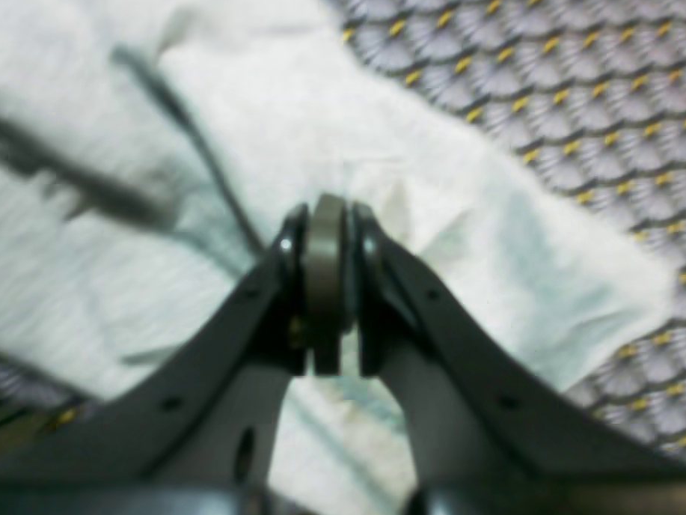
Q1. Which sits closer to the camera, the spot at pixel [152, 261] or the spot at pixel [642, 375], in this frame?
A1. The spot at pixel [152, 261]

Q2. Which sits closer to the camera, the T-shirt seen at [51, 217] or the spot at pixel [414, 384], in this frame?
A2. The spot at pixel [414, 384]

